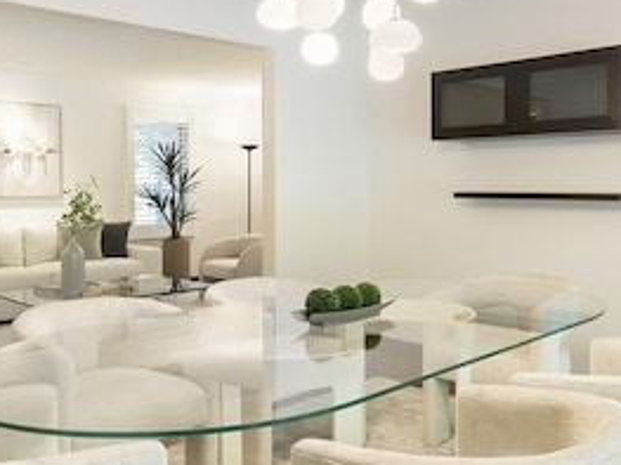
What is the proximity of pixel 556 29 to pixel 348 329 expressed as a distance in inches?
105

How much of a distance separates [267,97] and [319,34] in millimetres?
2111

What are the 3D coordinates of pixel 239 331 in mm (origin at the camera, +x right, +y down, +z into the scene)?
(-238, 340, 2485)

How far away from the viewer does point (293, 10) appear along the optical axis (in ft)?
7.60

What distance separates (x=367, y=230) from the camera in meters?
5.19

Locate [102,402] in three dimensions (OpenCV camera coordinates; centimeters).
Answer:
(-52, 43, 187)

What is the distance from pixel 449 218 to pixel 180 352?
110 inches

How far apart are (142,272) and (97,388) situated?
17.7ft

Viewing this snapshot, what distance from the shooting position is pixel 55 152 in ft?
24.7

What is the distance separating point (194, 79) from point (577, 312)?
6.16m

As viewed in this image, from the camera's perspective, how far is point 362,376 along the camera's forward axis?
1906 millimetres

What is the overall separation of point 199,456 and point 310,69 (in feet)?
9.40

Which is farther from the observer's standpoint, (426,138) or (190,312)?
(426,138)

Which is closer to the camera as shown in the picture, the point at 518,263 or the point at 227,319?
the point at 227,319

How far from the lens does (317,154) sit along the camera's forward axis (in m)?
4.83

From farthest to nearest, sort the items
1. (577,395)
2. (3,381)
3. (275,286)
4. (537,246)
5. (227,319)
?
(537,246)
(275,286)
(227,319)
(3,381)
(577,395)

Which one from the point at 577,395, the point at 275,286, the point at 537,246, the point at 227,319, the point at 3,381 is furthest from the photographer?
the point at 537,246

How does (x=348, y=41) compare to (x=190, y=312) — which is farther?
(x=348, y=41)

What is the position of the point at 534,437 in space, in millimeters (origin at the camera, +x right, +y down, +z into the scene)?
(497, 448, 1522)

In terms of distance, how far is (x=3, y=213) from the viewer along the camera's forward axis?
23.8 feet

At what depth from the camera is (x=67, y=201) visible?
25.2 ft

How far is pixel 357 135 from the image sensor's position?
5106mm

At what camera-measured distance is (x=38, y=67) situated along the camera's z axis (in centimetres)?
699
